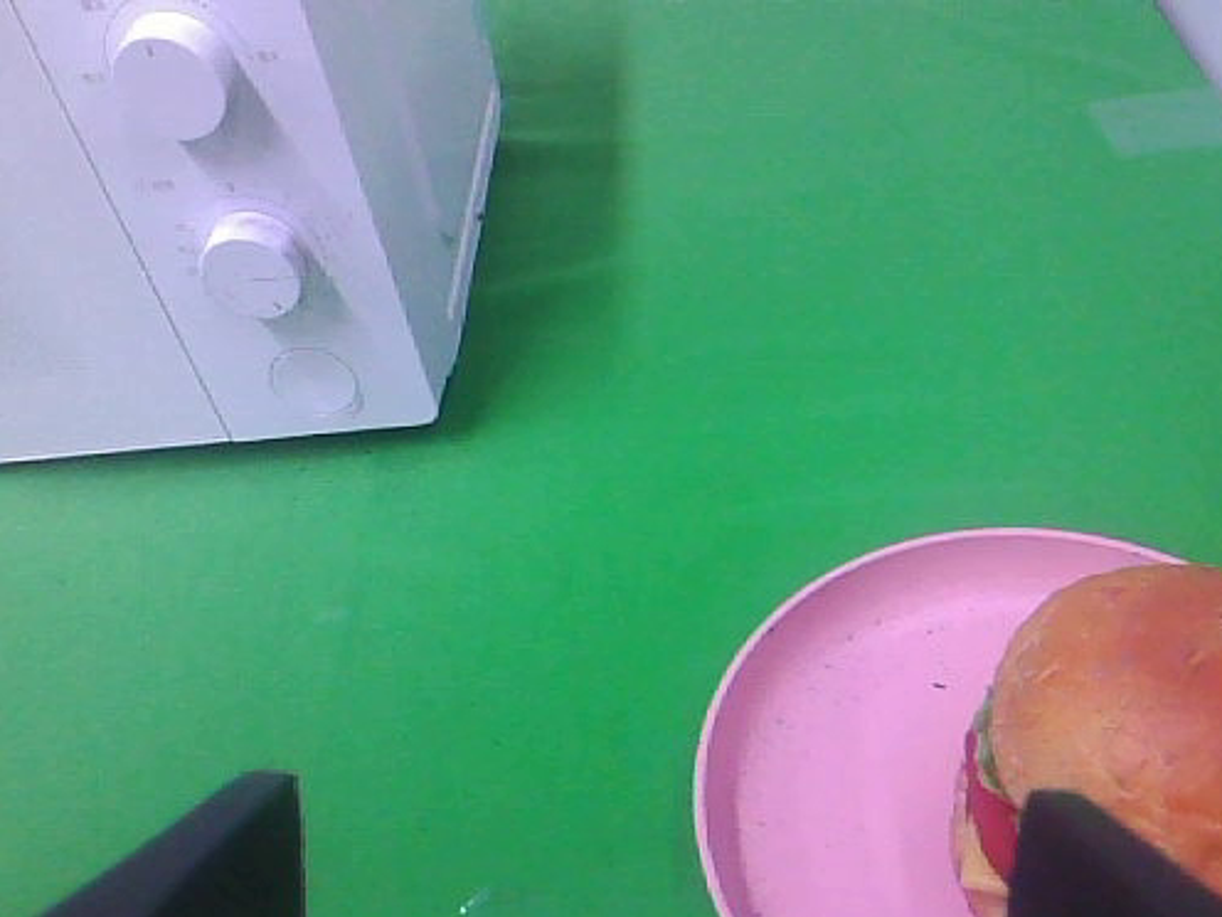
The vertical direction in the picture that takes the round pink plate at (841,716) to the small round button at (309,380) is up.
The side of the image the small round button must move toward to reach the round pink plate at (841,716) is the right.
